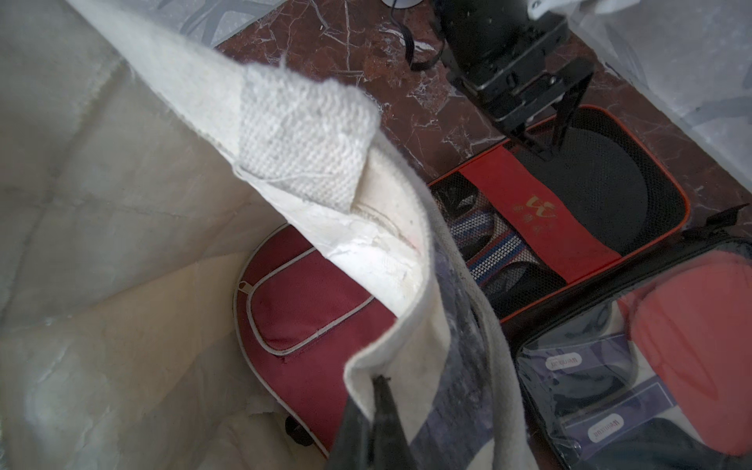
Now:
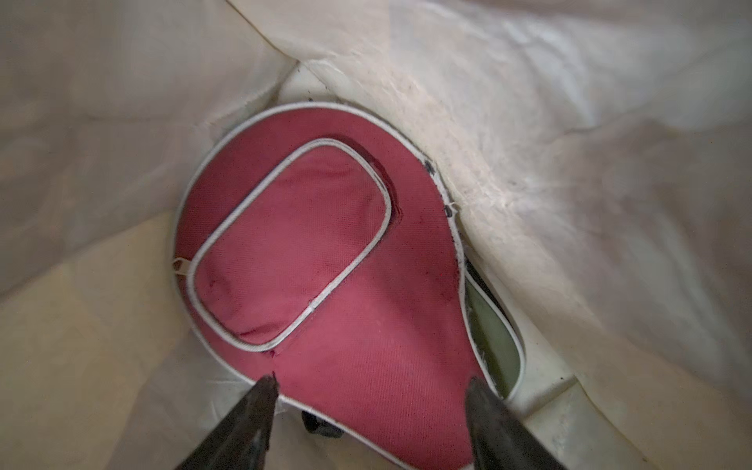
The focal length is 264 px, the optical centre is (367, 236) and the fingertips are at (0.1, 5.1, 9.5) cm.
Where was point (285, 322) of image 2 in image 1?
[298, 340]
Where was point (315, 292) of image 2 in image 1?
[322, 324]
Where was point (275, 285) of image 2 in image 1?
[299, 314]
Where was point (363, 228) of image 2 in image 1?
[361, 292]
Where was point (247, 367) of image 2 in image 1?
[265, 363]
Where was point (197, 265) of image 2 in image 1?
[256, 288]
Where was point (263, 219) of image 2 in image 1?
[303, 271]
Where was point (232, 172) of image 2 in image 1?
[293, 237]
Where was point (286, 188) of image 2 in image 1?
[321, 257]
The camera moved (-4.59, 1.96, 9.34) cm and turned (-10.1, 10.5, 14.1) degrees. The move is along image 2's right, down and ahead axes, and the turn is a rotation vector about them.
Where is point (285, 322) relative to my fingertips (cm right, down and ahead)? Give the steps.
Same point in image 1: (298, 340)
Lens distortion: small, but non-square pixels can throw off triangulation
Depth ≈ 17.9 cm
Right of the camera ≈ -5.5 cm
Down from the camera ≈ 5.5 cm
From the fingertips = (right, down, depth) − fingertips = (-5.5, 5.5, 17.9) − (0.1, 5.1, 9.5) = (-5.6, 0.4, 8.4) cm
If I closed now, would that point be between the fingertips? no
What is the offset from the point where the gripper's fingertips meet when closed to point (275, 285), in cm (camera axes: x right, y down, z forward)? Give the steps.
Same point in image 1: (299, 314)
Lens distortion: small, but non-square pixels can throw off triangulation
Depth ≈ 18.1 cm
Right of the camera ≈ -6.3 cm
Down from the camera ≈ 3.1 cm
From the fingertips = (right, down, depth) − fingertips = (-6.3, 3.1, 18.1) − (0.1, 5.1, 9.5) = (-6.4, -2.0, 8.6) cm
If I closed now, would that point be between the fingertips? no
